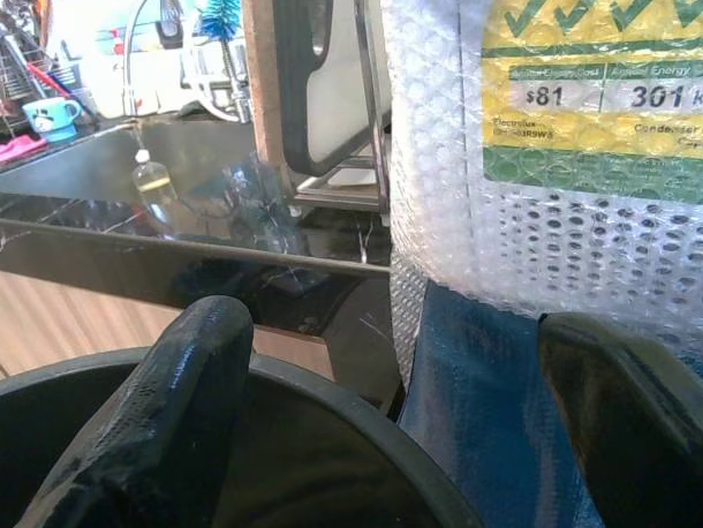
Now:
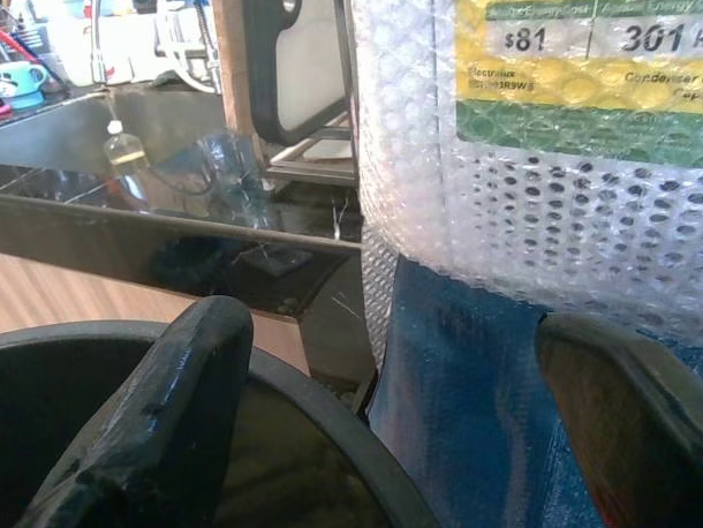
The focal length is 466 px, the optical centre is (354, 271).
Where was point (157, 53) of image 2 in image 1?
[182, 85]
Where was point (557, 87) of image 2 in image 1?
[574, 136]
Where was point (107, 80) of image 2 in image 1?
[137, 112]
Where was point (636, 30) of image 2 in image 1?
[642, 90]
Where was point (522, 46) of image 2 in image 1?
[542, 102]
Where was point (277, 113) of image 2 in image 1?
[307, 147]
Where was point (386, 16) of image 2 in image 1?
[419, 75]
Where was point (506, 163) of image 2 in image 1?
[529, 200]
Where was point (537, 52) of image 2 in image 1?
[555, 107]
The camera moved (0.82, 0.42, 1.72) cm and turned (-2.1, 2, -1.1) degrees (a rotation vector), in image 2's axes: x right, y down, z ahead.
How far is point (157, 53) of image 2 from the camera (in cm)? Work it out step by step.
Match in image 1: (182, 85)
Lens distortion: small
Without the rotation = (182, 85) rotated by (2.1, -2, 1.1) degrees = (164, 59)
Shift in x = 164 - 157 = 7 px, too small to triangulate
Depth ~ 92.4 cm
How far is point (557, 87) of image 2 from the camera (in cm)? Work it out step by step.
Match in image 1: (574, 136)
Lens distortion: small
Without the rotation = (574, 136) rotated by (2.1, -2, 1.1) degrees = (559, 124)
Shift in y = 124 - 87 = 37 px
Pixels from centre = 124 - 271 = -147 px
Depth = (focal length * move down - pixels from centre * move ahead) / shift = (466 * 0.42 - (-147) * 1.72) / 37 = (195.72 - (-252.84)) / 37 = 448.56 / 37 = 12.1 cm
